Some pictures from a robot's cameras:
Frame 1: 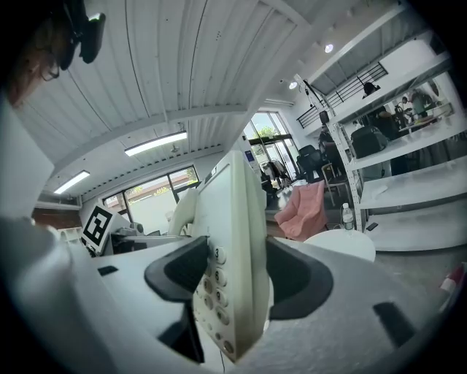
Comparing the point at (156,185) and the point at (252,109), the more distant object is the point at (156,185).
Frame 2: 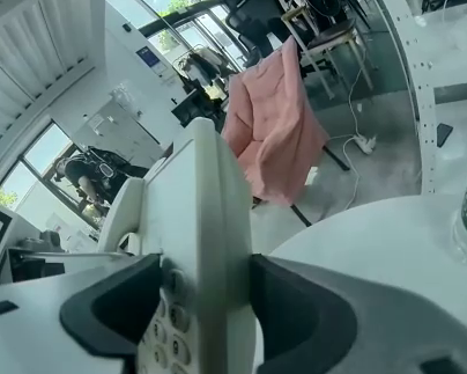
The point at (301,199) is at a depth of 4 ft.
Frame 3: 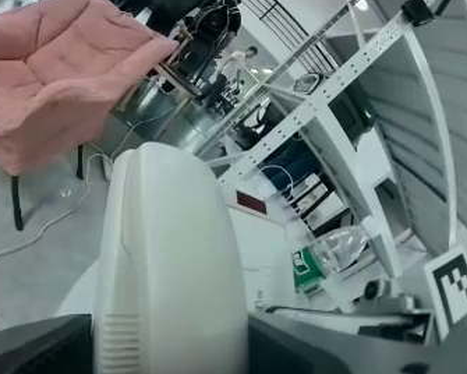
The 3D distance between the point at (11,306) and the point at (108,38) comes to 4 ft.
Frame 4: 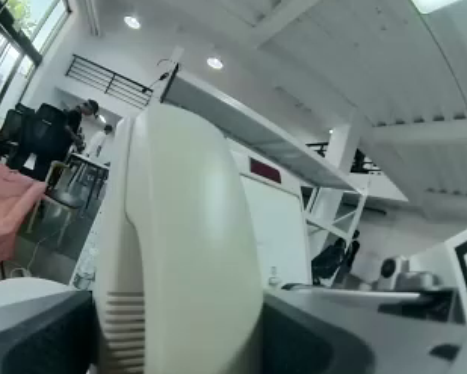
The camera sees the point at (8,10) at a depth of 7 ft.
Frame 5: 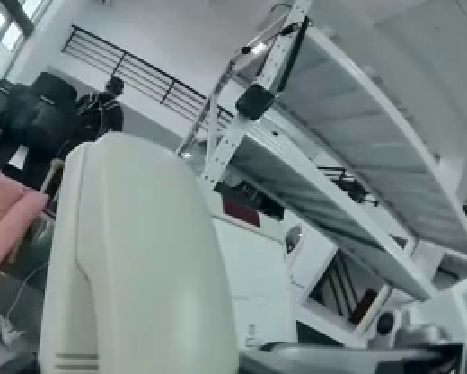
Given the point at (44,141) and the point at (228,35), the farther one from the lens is the point at (228,35).
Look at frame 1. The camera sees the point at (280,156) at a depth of 18 ft.
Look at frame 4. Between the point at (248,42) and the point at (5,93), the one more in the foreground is the point at (248,42).
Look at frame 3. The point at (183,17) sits 4 ft from the camera.
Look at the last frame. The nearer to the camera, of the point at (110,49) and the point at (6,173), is the point at (6,173).
